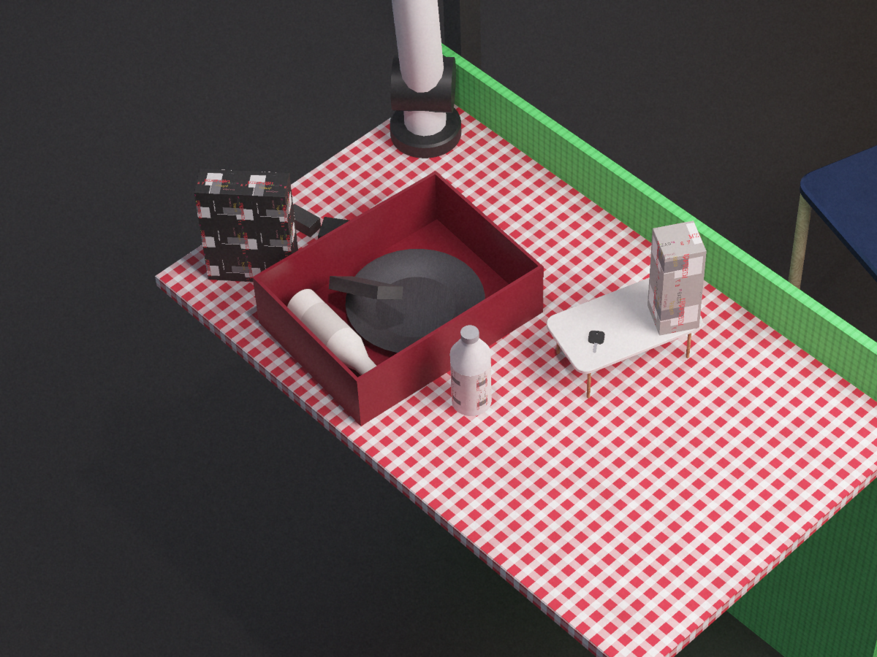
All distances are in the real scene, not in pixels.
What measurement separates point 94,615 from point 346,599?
1.719 ft

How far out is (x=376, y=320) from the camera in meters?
3.83

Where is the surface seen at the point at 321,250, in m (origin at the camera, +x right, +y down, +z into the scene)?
(-0.204, -0.136, 3.828)

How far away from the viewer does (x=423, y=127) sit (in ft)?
13.36

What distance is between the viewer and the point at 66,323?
199.60 inches

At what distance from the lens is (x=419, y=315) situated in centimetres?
383.8

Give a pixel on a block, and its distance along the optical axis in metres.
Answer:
(306, 221), 3.967 metres

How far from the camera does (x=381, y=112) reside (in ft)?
18.03

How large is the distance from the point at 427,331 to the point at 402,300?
0.09 meters

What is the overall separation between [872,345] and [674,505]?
1.406 ft

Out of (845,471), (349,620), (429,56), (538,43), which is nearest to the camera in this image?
(845,471)

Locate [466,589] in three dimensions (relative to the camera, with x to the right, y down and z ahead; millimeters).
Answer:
(59, 544, 4559)

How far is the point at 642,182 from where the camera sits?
3.89 m

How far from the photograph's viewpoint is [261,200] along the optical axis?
374.5 cm

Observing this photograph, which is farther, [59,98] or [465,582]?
[59,98]

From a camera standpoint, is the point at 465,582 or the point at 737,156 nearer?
the point at 465,582

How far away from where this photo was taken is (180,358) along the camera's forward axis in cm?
498.9

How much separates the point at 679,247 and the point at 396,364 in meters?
0.51
